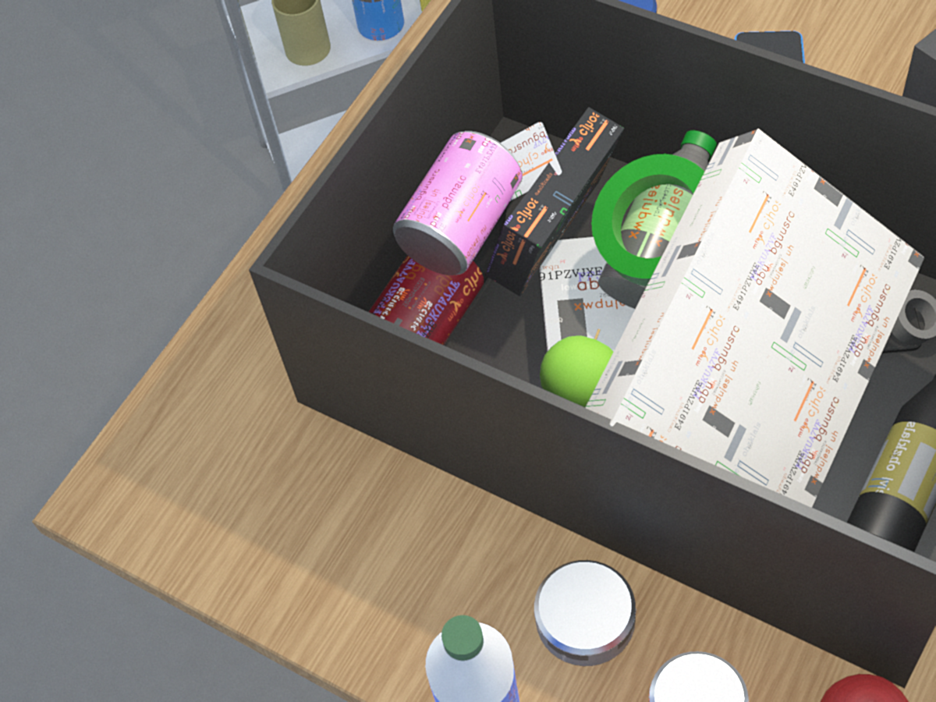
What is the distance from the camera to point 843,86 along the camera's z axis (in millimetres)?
1274

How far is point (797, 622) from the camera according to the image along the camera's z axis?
121.9 cm

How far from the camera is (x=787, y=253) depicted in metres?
1.192

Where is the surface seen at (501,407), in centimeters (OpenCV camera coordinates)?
(2.6, 4.5, 118.3)

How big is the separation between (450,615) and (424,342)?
0.261 meters

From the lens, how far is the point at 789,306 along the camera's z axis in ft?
3.902

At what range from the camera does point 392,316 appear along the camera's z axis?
1.356 m

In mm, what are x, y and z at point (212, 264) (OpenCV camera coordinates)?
(-431, -145, 2500)

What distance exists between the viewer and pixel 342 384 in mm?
1316

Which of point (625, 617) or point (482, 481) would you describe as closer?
point (625, 617)

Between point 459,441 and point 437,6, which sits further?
point 437,6

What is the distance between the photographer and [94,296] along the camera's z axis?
8.159 feet

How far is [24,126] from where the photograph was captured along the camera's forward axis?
2.701 metres

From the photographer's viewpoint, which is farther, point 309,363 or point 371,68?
point 371,68

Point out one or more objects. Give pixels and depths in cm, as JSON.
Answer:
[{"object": "bottle", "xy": [470, 664], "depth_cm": 107.9}]

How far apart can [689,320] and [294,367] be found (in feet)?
1.256

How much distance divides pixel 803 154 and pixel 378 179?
15.48 inches

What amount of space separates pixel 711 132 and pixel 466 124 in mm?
246
